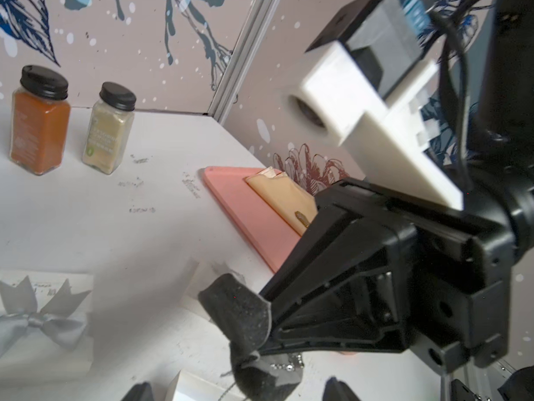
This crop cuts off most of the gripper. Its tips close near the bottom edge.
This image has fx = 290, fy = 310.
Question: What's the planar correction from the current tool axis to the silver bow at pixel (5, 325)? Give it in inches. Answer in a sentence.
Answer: To line the gripper up with the silver bow at pixel (5, 325) in its own frame, it should move 6.1 in to the left and 2.2 in down.

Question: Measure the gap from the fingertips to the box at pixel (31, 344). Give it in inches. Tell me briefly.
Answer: About 6.9 in straight-line.

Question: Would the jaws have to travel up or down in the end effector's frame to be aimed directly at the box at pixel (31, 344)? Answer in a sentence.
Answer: In the tool frame, pointing straight at the box at pixel (31, 344) requires the gripper to move down.

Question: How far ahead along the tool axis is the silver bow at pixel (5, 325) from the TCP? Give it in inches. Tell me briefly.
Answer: Around 3.4 in to go.

